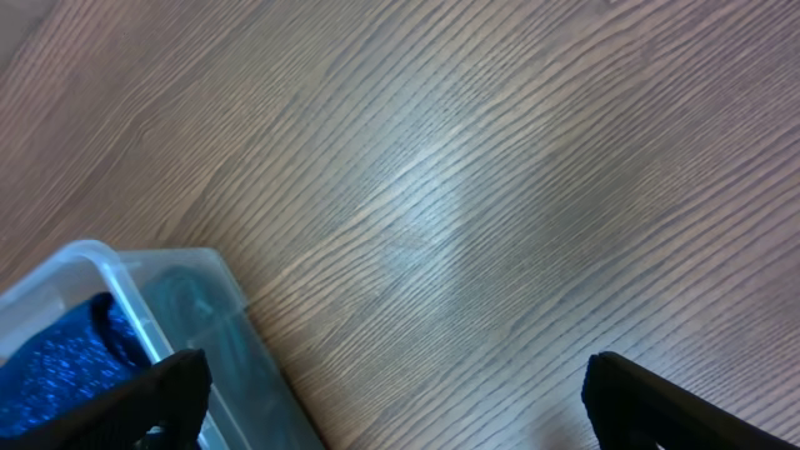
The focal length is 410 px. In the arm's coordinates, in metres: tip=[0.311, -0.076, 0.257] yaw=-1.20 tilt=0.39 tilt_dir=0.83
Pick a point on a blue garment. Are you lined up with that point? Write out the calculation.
Blue garment: at (81, 356)
Going straight down, the gripper lands at: (451, 238)
Error right in the picture ≈ -0.268 m
Error up in the picture ≈ -0.085 m
Picture right, in the arm's axes = (cos(yaw), sin(yaw)) = (cos(-1.20), sin(-1.20)) = (0.362, -0.932)
Picture up, in the arm's axes = (-sin(yaw), cos(yaw)) = (0.932, 0.362)
Move = error right × picture right + error up × picture up = -0.268 × (0.362, -0.932) + (-0.085) × (0.932, 0.362) = (-0.176, 0.219) m
Target = tip + move = (0.311, -0.076) + (-0.176, 0.219) = (0.135, 0.143) m
Length of the move = √((-0.176)² + 0.219²) = 0.281 m
Lined up (within 0.02 m)? 0.281 ≥ 0.02, so no
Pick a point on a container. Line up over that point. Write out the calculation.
Container: at (195, 316)
Going straight down, the gripper lands at: (451, 238)
Error right in the picture ≈ -0.218 m
Error up in the picture ≈ -0.070 m
Picture right, in the arm's axes = (cos(yaw), sin(yaw)) = (cos(-1.20), sin(-1.20)) = (0.362, -0.932)
Picture up, in the arm's axes = (-sin(yaw), cos(yaw)) = (0.932, 0.362)
Move = error right × picture right + error up × picture up = -0.218 × (0.362, -0.932) + (-0.070) × (0.932, 0.362) = (-0.144, 0.178) m
Target = tip + move = (0.311, -0.076) + (-0.144, 0.178) = (0.167, 0.102) m
Length of the move = √((-0.144)² + 0.178²) = 0.229 m
Lined up before the move (within 0.02 m)? 0.229 ≥ 0.02, so no
